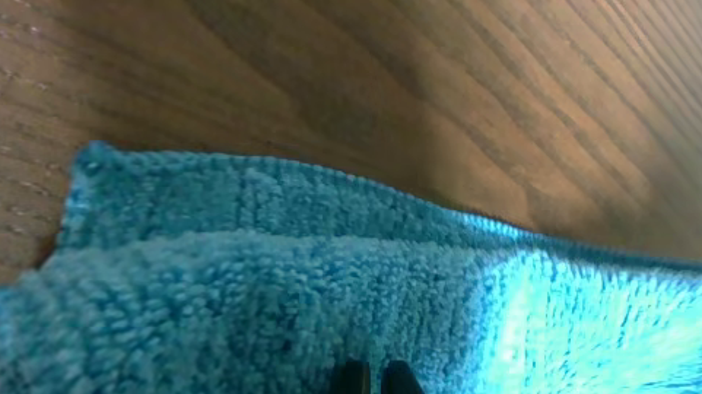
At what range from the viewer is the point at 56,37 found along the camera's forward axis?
0.08 m

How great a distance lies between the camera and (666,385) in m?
0.17

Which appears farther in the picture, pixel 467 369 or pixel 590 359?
pixel 590 359

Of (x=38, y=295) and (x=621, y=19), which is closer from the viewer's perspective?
(x=38, y=295)

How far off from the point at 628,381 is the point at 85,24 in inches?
7.40

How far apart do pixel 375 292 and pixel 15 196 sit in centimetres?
6.9

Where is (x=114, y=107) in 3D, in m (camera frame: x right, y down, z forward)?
(-0.041, -0.015, 0.084)

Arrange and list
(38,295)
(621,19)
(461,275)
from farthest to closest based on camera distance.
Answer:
1. (621,19)
2. (461,275)
3. (38,295)

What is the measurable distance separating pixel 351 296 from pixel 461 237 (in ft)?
0.14

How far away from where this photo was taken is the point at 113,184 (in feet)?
0.27

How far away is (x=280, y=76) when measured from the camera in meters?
0.10

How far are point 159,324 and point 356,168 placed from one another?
5.4 centimetres

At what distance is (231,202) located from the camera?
0.308 feet

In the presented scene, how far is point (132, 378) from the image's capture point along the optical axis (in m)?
0.08

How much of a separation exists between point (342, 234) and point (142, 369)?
48mm

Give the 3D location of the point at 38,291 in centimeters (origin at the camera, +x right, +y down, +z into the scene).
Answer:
(-4.9, 1.5, 7.5)

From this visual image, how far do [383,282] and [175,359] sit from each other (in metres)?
0.05

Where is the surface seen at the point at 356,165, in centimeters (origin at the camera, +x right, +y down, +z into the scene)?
(0.1, -0.7, 11.2)

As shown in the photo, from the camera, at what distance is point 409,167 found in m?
0.12

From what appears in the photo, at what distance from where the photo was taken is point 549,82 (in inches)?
6.03

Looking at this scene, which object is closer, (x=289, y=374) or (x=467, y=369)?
(x=289, y=374)

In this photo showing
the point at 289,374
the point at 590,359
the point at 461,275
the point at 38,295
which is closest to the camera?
the point at 38,295

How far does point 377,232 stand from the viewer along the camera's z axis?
113 mm
